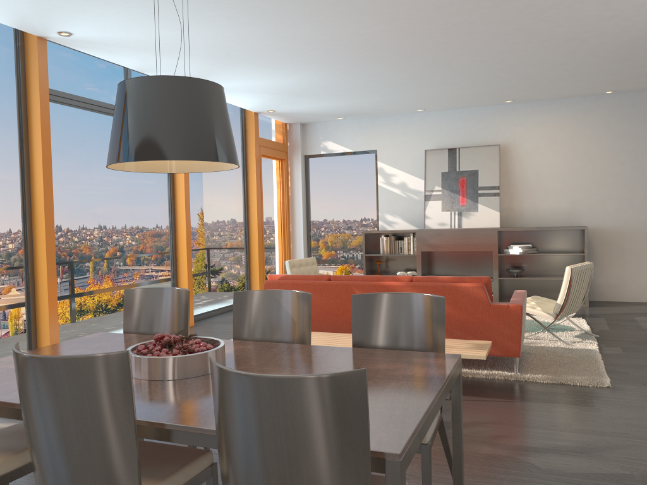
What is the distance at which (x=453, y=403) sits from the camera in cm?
258

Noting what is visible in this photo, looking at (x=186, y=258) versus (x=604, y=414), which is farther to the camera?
(x=186, y=258)

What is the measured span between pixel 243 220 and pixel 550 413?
621cm

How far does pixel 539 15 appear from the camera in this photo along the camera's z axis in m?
5.05

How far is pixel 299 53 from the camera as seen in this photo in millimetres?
5988

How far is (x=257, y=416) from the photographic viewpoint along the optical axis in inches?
56.3

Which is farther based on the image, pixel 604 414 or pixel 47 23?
pixel 47 23

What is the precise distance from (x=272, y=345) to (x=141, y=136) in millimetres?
1260

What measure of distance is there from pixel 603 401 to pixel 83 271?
16.5ft

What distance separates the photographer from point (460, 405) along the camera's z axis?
8.42ft

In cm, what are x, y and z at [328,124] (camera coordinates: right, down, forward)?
(9, -205, 1016)

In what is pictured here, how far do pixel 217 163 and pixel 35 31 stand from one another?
354 centimetres

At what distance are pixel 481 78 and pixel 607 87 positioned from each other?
6.96 feet

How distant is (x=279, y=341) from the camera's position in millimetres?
3118

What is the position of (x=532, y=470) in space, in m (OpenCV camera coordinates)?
(1.11, 1.23, 2.96)

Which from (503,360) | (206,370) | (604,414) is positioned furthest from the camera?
(503,360)

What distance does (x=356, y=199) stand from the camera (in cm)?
1010

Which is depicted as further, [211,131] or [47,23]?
[47,23]

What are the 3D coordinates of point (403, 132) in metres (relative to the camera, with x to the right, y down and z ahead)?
(1.38, -1.82, 9.66)

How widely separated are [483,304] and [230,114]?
562 cm

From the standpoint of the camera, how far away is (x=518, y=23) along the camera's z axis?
523 centimetres

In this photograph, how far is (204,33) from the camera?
5.29 m

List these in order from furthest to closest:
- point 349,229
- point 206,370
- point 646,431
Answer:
point 349,229 → point 646,431 → point 206,370
